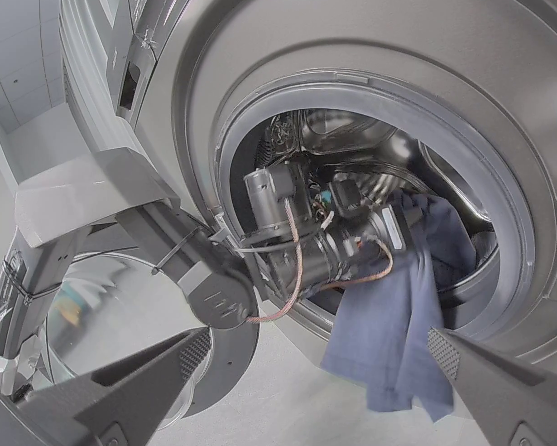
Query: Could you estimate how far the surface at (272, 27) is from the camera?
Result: ~0.121 m
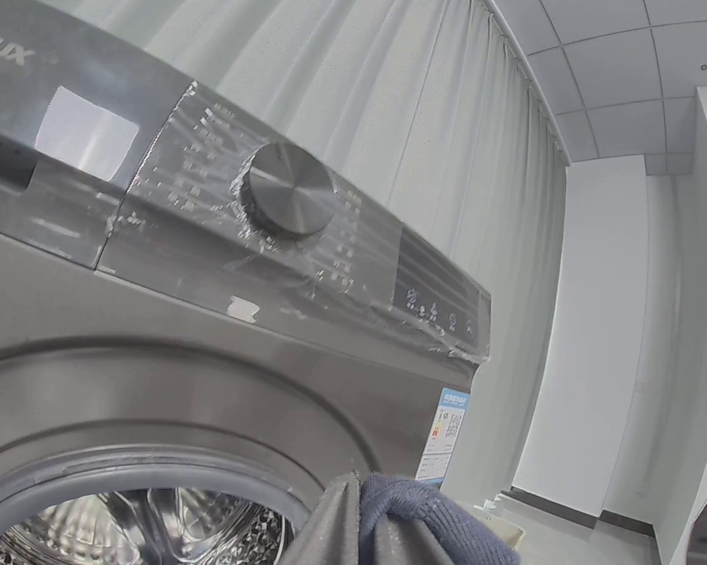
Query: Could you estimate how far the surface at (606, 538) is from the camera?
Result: ~1.282 m
